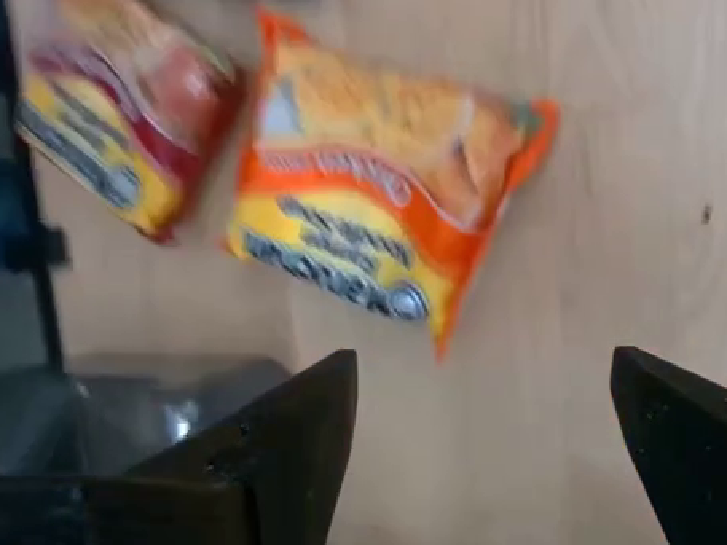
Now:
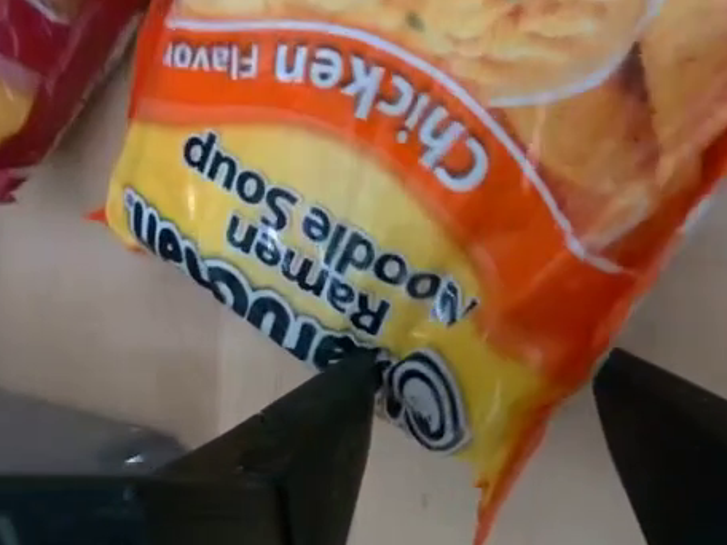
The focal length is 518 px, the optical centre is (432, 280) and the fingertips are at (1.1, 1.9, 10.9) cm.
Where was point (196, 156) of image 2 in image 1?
[283, 206]
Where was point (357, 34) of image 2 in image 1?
[349, 145]
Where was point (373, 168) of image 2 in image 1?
[365, 201]
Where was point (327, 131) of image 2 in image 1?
[342, 187]
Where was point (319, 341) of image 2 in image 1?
[347, 282]
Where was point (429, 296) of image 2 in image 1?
[397, 255]
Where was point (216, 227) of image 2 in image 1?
[296, 238]
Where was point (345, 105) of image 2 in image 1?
[349, 175]
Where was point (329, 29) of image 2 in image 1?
[336, 144]
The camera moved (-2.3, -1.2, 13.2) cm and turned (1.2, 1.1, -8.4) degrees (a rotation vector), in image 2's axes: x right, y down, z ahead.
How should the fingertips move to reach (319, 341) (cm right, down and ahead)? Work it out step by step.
In image 1: (347, 282)
Lens distortion: small
Without the rotation = (347, 282) rotated by (-1.2, -1.1, 8.4) degrees = (337, 280)
Disparity in y = 280 - 341 = -61 px
Pixels from centre = 280 - 280 = 0 px
Depth = (focal length * move down - pixels from centre * move ahead) / disparity = (518 * (-1.2) - 0 * 13.2) / (-61) = (-621.6 - 0) / (-61) = -621.6 / (-61) = 10.2 cm
Right of the camera = (x - centre x) * depth / focal length = (319 - 432) * 10.2 / 518 = -2.2 cm
Down from the camera = (y - centre y) * depth / focal length = (341 - 280) * 10.2 / 518 = 1.2 cm
From the fingertips = (right, down, depth) - fingertips = (-2.2, 1.2, 10.2) - (1.1, 1.9, 10.9) = (-3.3, -0.7, -0.7) cm
Between the fingers? maybe
